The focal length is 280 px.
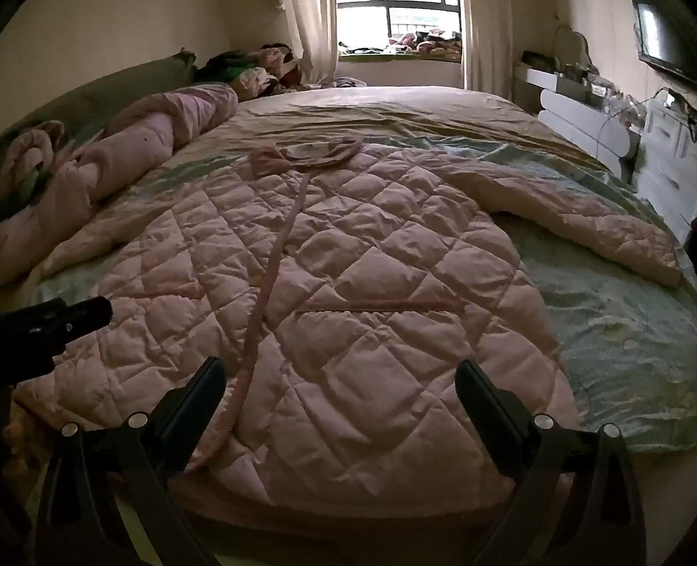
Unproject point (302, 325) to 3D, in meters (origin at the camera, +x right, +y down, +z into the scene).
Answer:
(-0.038, 0.035, 0.231)

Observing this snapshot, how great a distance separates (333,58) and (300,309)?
2765 mm

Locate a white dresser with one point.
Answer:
(670, 164)

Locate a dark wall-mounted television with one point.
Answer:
(670, 40)

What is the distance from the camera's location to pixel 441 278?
250 millimetres

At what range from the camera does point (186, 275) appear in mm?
285

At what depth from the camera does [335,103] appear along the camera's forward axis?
3.525ft

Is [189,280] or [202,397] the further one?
[189,280]

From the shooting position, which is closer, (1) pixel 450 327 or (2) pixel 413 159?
(1) pixel 450 327

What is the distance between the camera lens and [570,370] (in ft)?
0.630

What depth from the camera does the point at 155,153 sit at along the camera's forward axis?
2.536 ft

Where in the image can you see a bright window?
[398, 13]

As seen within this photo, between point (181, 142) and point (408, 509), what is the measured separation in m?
1.298

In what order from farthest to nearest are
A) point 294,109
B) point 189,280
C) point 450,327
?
point 294,109 → point 189,280 → point 450,327

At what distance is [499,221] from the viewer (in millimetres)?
343

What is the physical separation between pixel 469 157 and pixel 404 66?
2.496 metres

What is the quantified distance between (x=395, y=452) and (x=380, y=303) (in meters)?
0.123

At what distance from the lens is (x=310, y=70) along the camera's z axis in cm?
205.8

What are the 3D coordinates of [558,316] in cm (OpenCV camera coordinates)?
(21.8, 3.4, 23.4)

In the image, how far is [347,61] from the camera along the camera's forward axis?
218.4 cm
